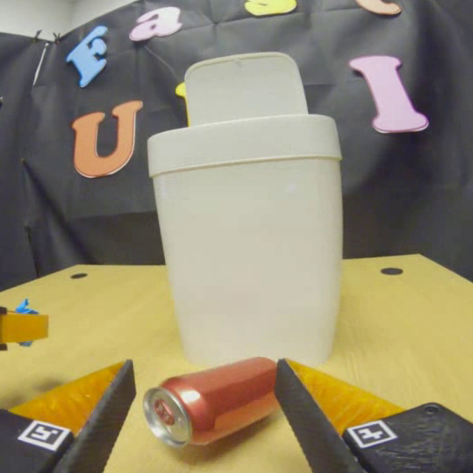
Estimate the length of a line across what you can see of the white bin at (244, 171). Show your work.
Physical size ~ 17.9 cm
Edges: (158, 211), (341, 208)
Apparent size = sqrt((341 - 158)**2 + (211 - 208)**2) = 183 px
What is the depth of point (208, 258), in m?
0.281
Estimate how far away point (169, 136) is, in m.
0.259
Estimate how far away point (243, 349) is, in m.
0.302
